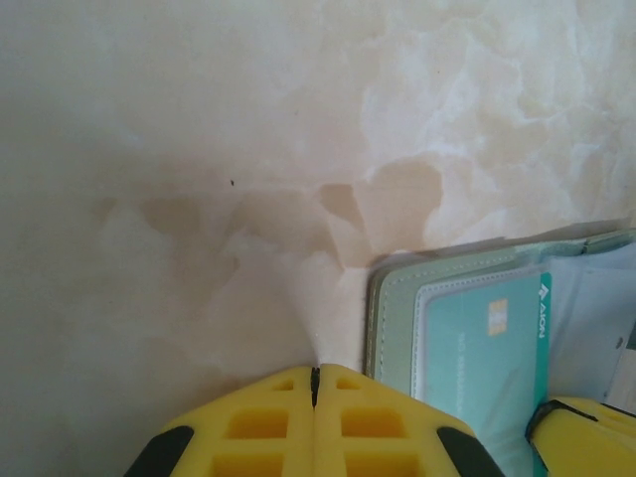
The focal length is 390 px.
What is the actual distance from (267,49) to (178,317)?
53 millimetres

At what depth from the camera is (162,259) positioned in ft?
0.230

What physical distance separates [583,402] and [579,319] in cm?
3.0

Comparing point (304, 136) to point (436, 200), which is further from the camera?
point (436, 200)

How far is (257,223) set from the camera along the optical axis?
7.9cm

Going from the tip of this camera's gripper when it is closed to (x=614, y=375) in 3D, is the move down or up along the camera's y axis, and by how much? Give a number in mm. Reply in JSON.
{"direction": "down", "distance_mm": 26}

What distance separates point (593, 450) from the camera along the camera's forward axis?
4.62 inches

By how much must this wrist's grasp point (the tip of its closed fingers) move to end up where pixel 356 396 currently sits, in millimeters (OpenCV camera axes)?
(8, -5, -20)

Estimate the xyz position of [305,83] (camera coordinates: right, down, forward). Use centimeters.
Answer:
(-0.1, -3.2, 7.9)

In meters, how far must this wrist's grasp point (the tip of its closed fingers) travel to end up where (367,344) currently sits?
0.018

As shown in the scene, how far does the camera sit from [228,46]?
0.227 ft

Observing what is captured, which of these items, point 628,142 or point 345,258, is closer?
point 345,258

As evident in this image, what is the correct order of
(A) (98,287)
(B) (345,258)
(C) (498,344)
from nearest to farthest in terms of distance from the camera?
(A) (98,287)
(B) (345,258)
(C) (498,344)

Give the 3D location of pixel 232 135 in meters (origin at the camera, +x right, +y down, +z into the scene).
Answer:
(-0.015, -0.020, 0.073)

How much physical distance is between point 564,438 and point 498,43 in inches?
4.85

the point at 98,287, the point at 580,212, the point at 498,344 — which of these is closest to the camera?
the point at 98,287

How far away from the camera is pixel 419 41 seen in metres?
0.093

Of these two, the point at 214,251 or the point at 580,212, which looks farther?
the point at 580,212

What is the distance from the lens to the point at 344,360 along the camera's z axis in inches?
3.90

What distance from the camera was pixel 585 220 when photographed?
0.157m

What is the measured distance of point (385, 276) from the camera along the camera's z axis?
98 millimetres

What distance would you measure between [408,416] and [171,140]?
0.205ft

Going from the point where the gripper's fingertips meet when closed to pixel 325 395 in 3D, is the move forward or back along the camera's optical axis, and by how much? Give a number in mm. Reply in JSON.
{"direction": "back", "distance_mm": 20}

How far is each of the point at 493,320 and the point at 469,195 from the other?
0.126 feet

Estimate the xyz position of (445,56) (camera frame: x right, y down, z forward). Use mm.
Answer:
(34, -47, 98)

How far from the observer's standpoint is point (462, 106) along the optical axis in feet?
0.344
